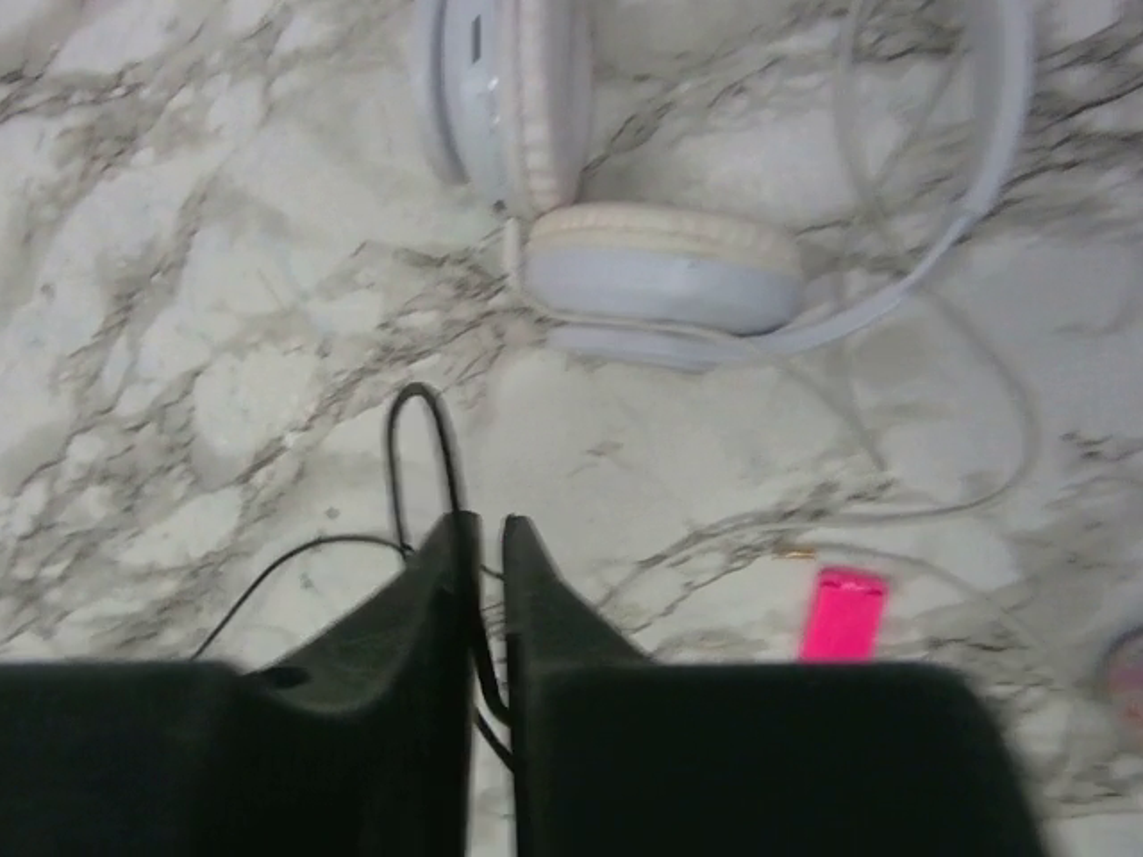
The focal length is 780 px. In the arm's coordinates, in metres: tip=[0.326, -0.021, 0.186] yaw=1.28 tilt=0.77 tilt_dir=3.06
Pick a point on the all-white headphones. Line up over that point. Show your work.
All-white headphones: pixel (633, 263)
Where the gripper would land: (591, 429)
Error right in the image ≈ 0.021 m
Error up in the image ≈ 0.059 m
Image right, in the arm's axes = (cos(yaw), sin(yaw)) = (cos(1.28), sin(1.28)) = (0.287, 0.958)
Image up, in the arm's axes = (-sin(yaw), cos(yaw)) = (-0.958, 0.287)
Move = error right × image right + error up × image up = 0.021 × (0.287, 0.958) + 0.059 × (-0.958, 0.287) = (-0.050, 0.037) m
New position = tip + move = (0.326, -0.021) + (-0.050, 0.037) = (0.276, 0.016) m
Length of the move = √((-0.050)² + 0.037²) = 0.062 m
Already lined up (within 0.02 m)? 0.062 ≥ 0.02, so no
